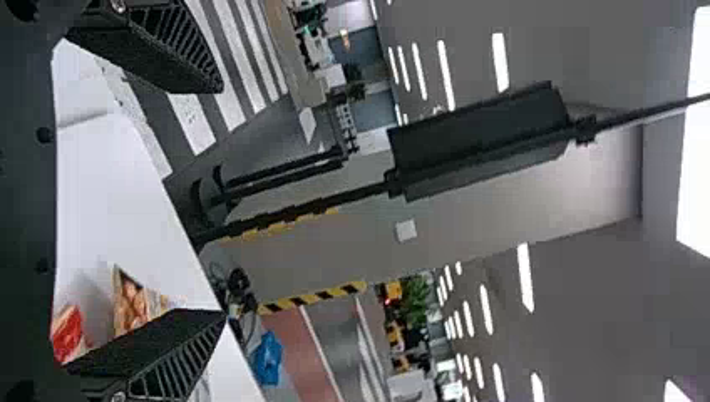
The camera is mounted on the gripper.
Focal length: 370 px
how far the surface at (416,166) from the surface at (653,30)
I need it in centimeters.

159.2 centimeters

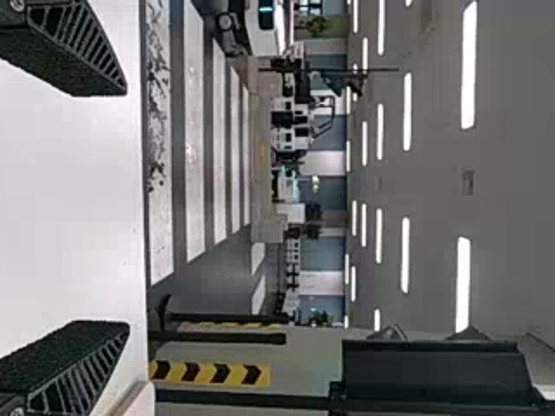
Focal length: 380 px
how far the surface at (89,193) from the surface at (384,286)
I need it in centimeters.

819.4 centimeters

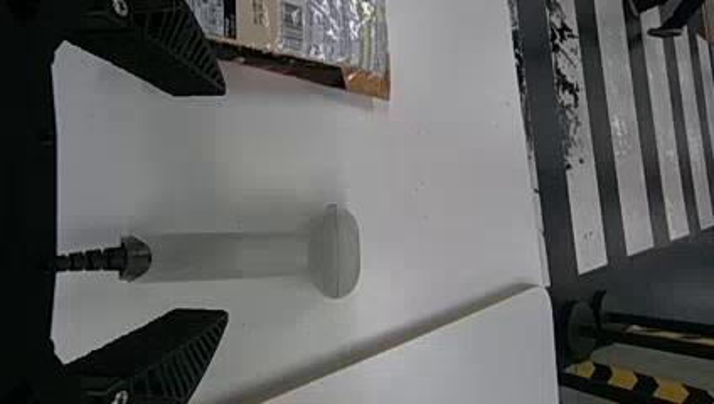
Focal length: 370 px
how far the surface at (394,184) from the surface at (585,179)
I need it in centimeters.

235.0 centimeters

